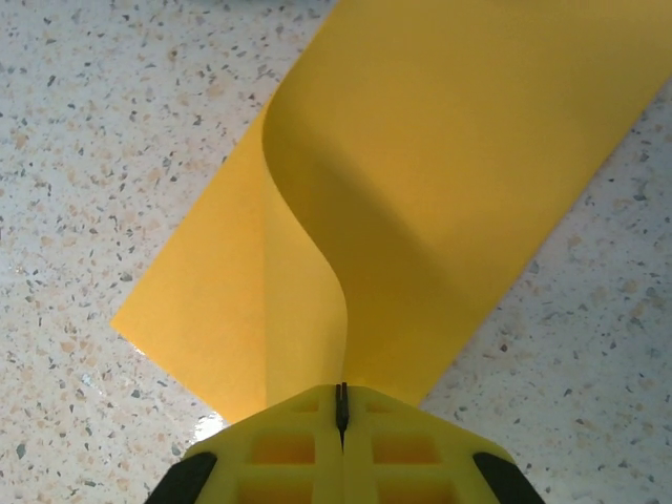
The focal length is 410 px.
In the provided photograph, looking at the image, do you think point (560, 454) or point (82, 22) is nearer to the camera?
point (560, 454)

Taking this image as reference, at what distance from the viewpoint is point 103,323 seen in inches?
5.56

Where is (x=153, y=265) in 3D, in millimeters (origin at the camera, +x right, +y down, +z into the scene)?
(-62, 3, 139)

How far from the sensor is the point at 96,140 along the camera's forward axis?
14.4 centimetres

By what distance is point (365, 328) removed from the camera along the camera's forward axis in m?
0.13

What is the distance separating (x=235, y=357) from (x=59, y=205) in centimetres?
8.4

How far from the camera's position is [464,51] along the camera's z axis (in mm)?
127

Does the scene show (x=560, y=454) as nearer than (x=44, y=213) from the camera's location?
Yes

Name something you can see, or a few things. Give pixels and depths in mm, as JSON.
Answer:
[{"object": "paper", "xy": [441, 158], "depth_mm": 127}]

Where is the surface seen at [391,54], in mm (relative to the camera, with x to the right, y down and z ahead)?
(17, -64, 130)

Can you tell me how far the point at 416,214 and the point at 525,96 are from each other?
0.160 ft

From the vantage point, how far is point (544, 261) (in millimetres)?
123

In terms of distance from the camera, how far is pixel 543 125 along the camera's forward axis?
0.12 meters

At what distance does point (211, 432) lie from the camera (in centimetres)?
13.5

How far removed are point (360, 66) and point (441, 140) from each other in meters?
0.04

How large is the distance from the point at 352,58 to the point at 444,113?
35 mm

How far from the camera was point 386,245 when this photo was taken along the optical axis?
12.8 centimetres
